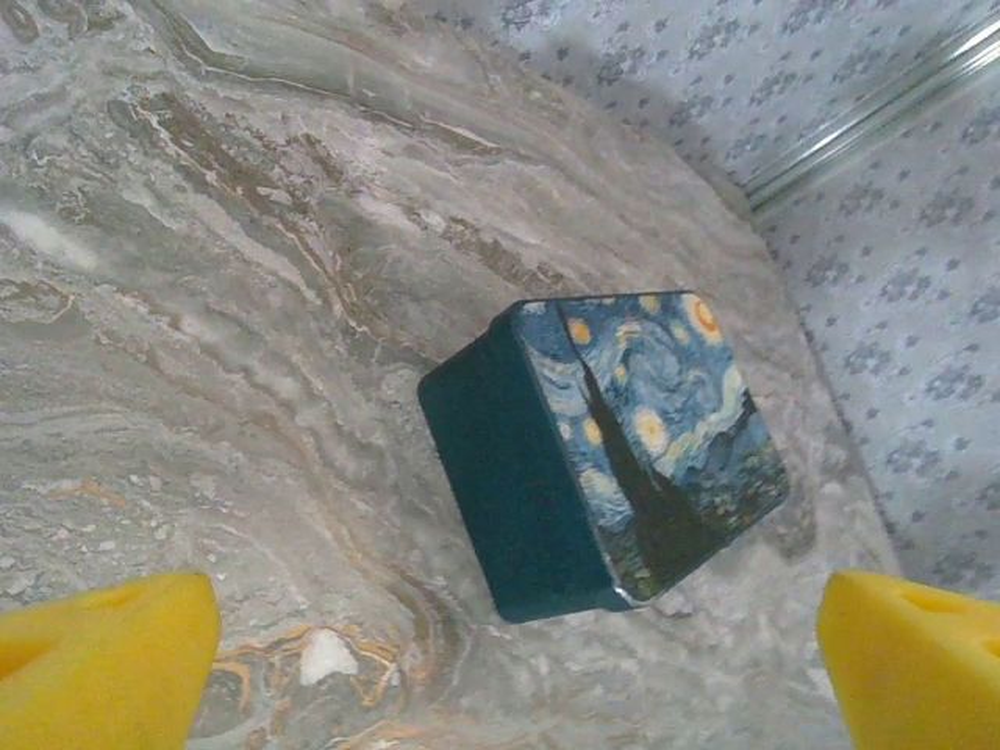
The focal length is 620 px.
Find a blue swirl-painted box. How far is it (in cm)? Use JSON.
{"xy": [605, 446], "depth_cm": 25.0}
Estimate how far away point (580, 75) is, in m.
0.557
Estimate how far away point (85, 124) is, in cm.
24.2
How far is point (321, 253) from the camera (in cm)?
29.2
